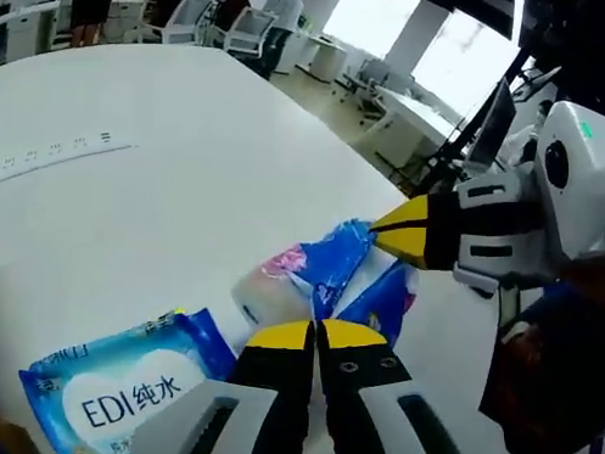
From where the picture was taken, the spot at 201,197 is about 285mm away.
The spot at 151,346 appears at a camera distance of 137mm.
The camera depth at the spot at 118,287 is 177mm.
